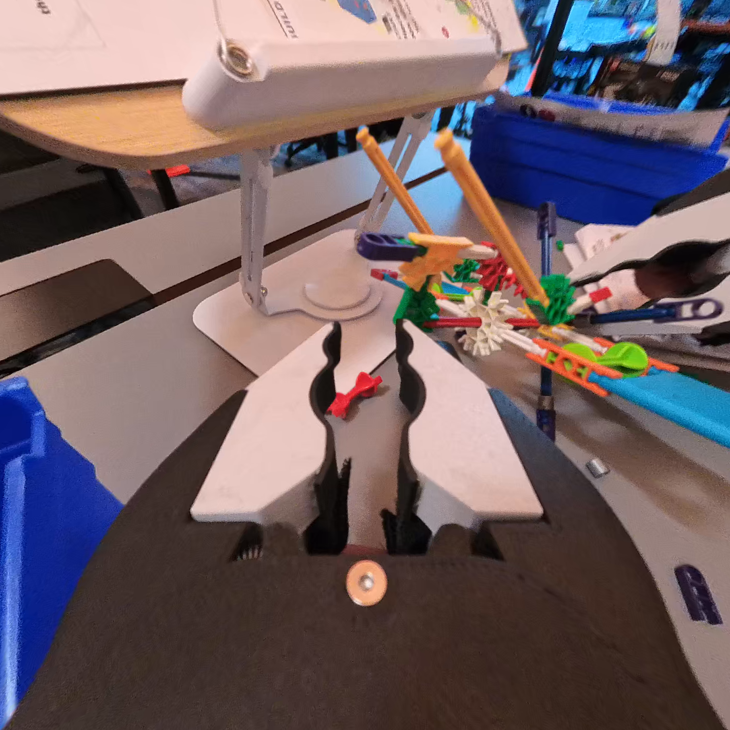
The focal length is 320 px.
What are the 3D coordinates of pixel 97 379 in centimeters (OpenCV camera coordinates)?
(-19.4, 1.0, 24.0)

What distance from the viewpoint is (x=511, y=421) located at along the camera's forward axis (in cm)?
8.3

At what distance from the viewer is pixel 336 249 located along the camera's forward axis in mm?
359

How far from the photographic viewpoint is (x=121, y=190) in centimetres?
106.3

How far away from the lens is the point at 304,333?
273mm

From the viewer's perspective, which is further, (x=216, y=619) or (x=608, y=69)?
(x=608, y=69)

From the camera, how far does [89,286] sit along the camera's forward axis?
31.1 cm

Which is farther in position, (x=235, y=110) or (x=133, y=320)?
(x=133, y=320)

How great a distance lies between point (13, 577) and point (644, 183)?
0.556 meters

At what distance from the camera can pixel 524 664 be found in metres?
0.042

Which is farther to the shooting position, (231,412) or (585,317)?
(585,317)

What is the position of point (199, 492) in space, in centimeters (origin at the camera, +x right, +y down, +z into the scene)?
(-3.4, 2.6, 6.7)

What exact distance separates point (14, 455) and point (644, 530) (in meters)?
0.298

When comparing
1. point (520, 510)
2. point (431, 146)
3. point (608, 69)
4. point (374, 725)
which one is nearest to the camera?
point (374, 725)

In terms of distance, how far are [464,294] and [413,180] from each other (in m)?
0.403

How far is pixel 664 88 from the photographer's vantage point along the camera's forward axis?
46.49 inches

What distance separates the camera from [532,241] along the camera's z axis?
1.296 feet

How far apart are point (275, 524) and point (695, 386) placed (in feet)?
0.591

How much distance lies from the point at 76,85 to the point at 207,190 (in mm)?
2943

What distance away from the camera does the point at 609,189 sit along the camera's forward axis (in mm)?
387

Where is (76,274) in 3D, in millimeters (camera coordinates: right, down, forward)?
(-285, -91, 323)

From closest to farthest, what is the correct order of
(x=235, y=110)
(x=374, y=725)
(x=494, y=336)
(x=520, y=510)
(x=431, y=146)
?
(x=374, y=725) < (x=520, y=510) < (x=235, y=110) < (x=494, y=336) < (x=431, y=146)
